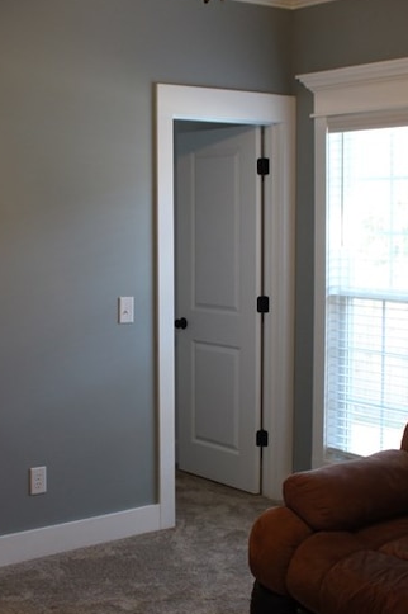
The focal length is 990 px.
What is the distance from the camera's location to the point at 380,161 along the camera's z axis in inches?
189

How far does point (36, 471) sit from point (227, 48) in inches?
88.5

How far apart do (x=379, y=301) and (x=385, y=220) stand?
39 cm

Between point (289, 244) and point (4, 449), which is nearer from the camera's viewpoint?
point (4, 449)

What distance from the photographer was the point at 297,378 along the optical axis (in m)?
5.32

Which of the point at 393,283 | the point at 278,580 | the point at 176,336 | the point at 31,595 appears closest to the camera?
the point at 278,580

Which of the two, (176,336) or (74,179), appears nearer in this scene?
(74,179)

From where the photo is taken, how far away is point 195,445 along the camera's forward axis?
5800 millimetres

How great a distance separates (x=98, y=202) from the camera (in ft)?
14.9

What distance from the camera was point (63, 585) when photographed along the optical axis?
4.13 meters

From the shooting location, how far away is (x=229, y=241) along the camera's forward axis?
544cm

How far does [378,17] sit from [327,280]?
1301mm

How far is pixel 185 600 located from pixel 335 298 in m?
1.81

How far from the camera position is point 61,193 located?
4.42m

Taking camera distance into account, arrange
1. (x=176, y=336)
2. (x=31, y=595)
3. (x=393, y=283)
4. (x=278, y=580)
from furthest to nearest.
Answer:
(x=176, y=336), (x=393, y=283), (x=31, y=595), (x=278, y=580)

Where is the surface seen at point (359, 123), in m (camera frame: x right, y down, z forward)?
(0.75, -0.89, 4.87)

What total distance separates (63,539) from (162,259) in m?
1.39

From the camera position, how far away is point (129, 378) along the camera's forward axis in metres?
4.71

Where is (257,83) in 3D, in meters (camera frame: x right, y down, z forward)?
(0.27, -1.13, 5.07)

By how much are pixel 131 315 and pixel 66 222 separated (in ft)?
1.81

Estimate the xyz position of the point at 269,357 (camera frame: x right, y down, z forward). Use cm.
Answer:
(35, 27, 533)

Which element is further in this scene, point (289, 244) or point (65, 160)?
point (289, 244)

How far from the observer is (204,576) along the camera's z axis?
4255 mm
